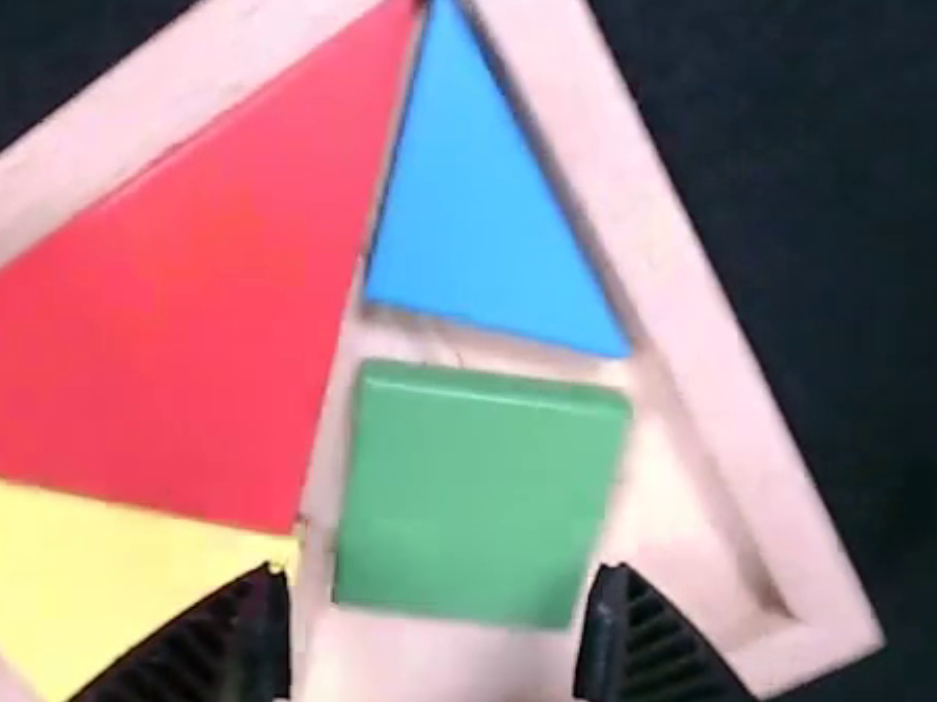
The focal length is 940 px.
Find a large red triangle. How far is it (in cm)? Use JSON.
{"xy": [134, 362], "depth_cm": 13.2}
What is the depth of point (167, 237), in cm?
12.5
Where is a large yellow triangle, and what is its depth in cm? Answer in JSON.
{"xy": [42, 572], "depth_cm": 14.5}
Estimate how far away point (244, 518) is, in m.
0.142
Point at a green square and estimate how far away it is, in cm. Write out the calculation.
Position in the image: (478, 489)
Edge pixels: (345, 482), (606, 511)
Apparent size = √((606 − 345)² + (511 − 482)²) = 263 px
Real size ≈ 3.9 cm
Distance from the camera = focal length × real size ÷ apparent size = 940 × 3.9 ÷ 263 = 13.9 cm
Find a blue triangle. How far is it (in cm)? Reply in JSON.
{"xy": [487, 217], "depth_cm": 12.5}
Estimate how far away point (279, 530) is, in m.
0.143
